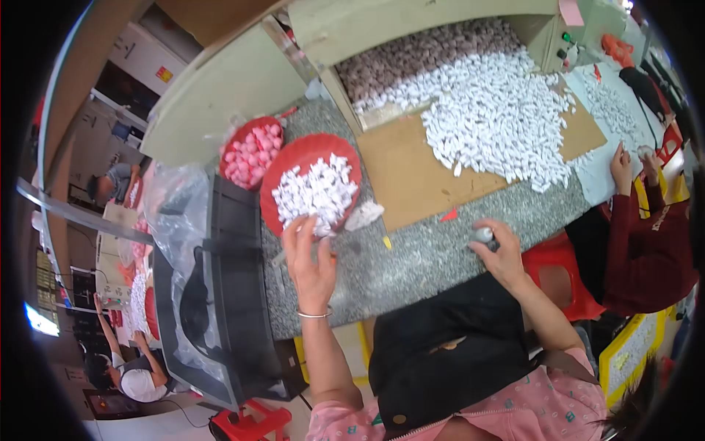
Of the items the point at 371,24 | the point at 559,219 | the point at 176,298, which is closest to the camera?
the point at 371,24

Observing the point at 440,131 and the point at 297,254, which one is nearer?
the point at 297,254

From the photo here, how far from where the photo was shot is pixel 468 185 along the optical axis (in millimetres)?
406

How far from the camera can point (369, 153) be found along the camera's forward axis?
0.486 meters

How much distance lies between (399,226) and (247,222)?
1.216 feet

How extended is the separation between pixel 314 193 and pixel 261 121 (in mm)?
323

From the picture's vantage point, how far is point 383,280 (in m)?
0.419

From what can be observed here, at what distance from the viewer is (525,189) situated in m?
0.371

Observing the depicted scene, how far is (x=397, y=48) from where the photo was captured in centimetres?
48.2

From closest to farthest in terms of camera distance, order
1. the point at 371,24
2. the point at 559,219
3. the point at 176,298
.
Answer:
the point at 371,24, the point at 559,219, the point at 176,298

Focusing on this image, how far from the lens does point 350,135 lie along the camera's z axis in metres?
0.524

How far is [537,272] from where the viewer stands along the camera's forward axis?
29.20 inches

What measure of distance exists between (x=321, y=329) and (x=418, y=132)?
0.432 m

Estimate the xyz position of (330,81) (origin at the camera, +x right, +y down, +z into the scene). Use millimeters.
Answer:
(-56, -241, 343)

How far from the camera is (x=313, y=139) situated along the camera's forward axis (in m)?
0.500

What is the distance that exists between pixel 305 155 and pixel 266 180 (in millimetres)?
115

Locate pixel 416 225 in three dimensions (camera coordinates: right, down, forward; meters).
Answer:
(0.102, 0.013, 0.425)

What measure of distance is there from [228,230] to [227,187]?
10.0cm

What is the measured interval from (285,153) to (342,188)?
0.190 metres

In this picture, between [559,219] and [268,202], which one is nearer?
[559,219]

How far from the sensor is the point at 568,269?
1.759ft

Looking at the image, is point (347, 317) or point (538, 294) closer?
point (538, 294)

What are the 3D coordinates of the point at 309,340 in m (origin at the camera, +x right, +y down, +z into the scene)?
(-0.083, 0.190, 0.310)
